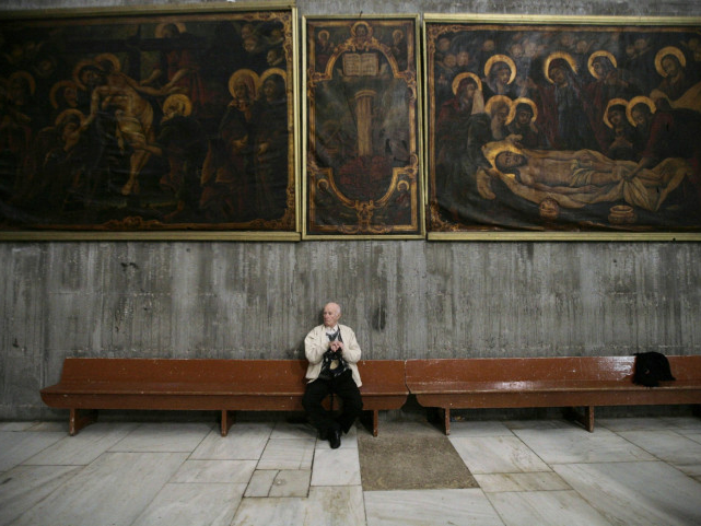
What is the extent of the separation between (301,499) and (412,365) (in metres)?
2.15

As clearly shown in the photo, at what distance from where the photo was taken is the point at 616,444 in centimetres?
424

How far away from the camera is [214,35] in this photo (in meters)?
5.22

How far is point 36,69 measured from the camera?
17.3ft

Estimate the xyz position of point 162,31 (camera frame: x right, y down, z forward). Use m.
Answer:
(-2.41, -2.98, 5.23)

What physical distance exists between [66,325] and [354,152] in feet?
14.0

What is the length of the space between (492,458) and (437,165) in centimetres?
339

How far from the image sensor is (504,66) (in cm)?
520

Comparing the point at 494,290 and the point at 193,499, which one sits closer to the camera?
the point at 193,499

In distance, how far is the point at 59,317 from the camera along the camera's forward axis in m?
5.18

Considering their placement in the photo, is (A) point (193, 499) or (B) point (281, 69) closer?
(A) point (193, 499)

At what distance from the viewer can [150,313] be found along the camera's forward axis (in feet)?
17.0

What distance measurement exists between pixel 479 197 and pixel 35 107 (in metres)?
5.83

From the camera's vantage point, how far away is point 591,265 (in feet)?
17.1

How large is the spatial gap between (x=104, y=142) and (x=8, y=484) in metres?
3.86

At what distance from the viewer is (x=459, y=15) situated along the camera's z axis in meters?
5.16

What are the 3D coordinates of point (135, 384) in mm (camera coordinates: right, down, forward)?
(-2538, 1431, 4806)

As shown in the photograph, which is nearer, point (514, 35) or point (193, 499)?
point (193, 499)

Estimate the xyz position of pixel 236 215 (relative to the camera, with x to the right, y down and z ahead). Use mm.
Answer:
(-1447, -599, 5183)

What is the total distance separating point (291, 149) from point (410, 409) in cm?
359

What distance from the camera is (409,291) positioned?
5180mm
